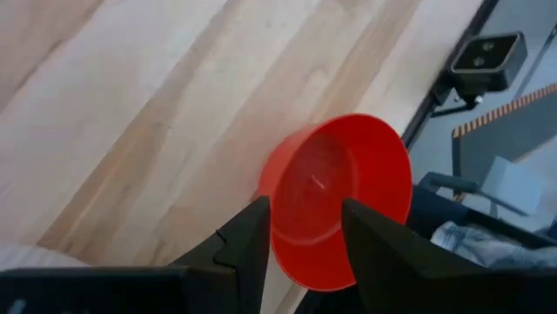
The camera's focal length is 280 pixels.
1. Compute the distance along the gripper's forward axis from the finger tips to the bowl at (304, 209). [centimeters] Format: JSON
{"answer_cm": 10.2}
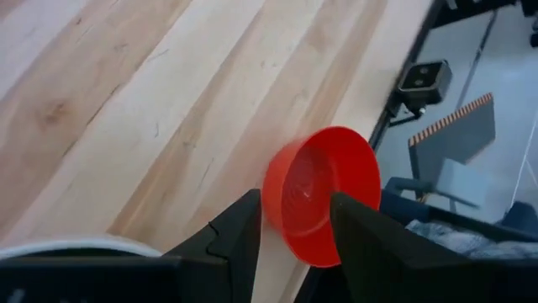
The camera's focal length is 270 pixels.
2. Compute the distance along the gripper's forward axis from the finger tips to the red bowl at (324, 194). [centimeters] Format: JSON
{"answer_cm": 15.8}
